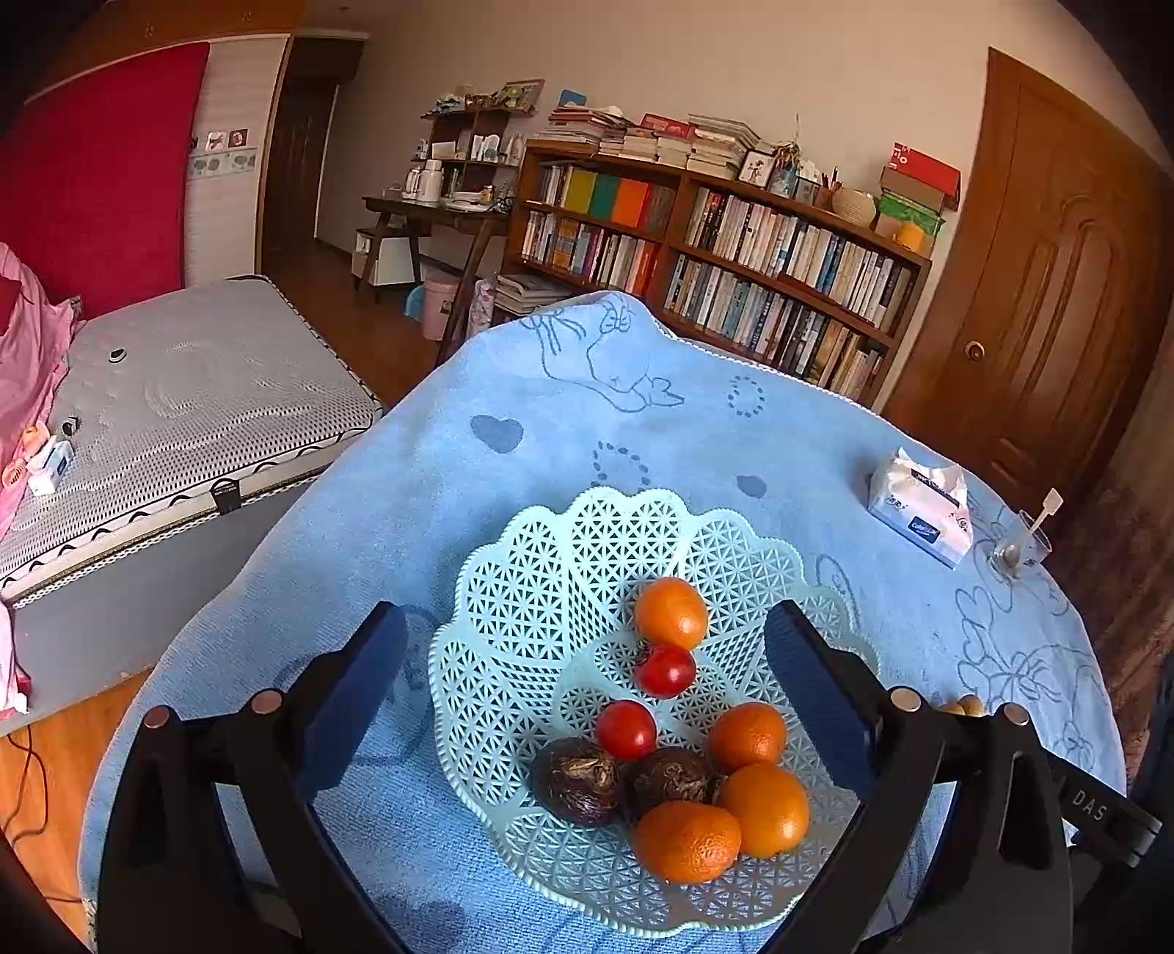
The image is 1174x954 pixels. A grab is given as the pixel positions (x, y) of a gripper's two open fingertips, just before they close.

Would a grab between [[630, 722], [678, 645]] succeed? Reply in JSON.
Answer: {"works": false, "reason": "blocked"}

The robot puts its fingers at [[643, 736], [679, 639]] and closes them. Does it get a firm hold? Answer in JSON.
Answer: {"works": false, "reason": "blocked"}

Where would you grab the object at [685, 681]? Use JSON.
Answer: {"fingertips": [[619, 649], [693, 713]]}

